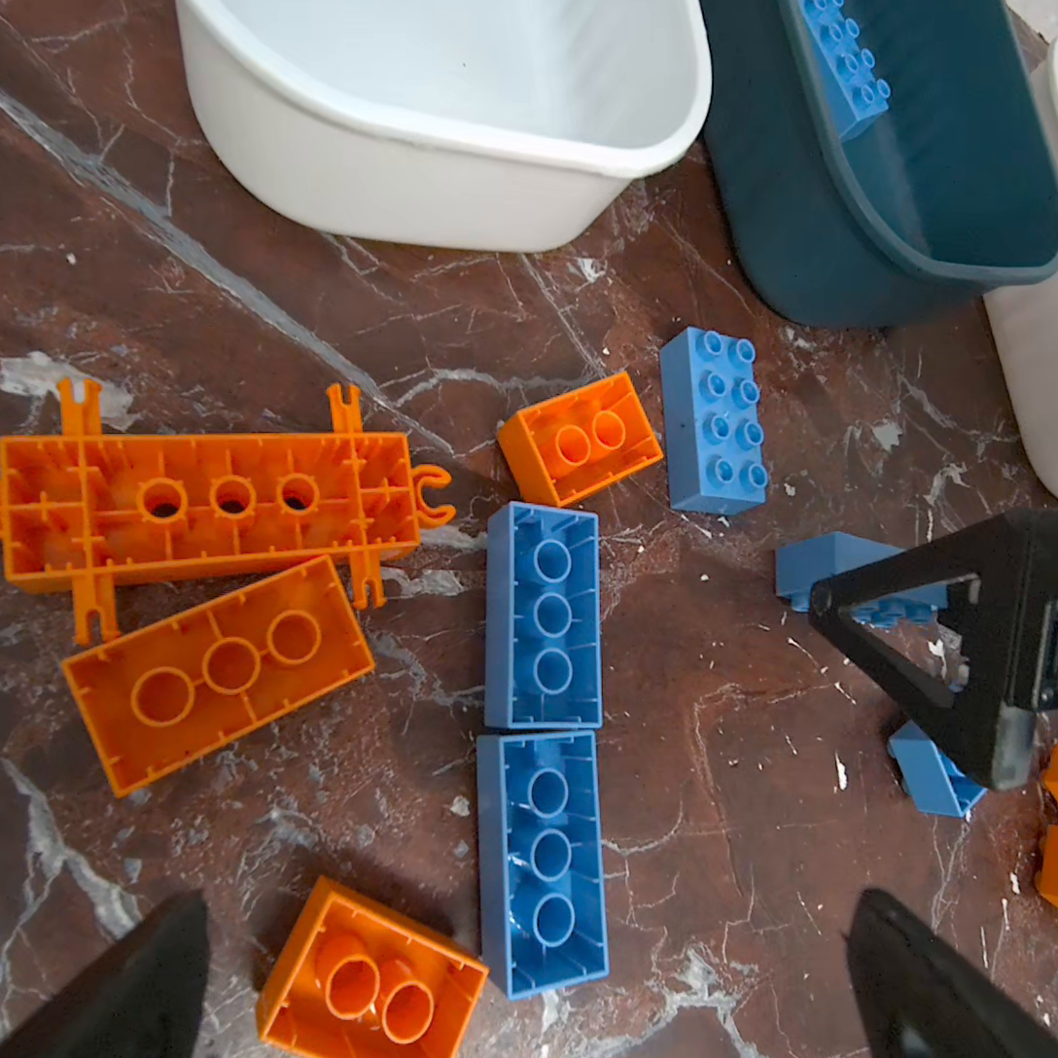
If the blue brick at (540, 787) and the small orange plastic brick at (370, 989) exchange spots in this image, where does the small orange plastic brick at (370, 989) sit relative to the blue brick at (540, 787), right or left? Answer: right
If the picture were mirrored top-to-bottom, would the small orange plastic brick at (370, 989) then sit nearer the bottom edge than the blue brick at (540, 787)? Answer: no
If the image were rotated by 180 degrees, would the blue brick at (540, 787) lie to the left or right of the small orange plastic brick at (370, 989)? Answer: left
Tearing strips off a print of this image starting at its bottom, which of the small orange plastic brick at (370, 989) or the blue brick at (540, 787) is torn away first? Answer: the small orange plastic brick
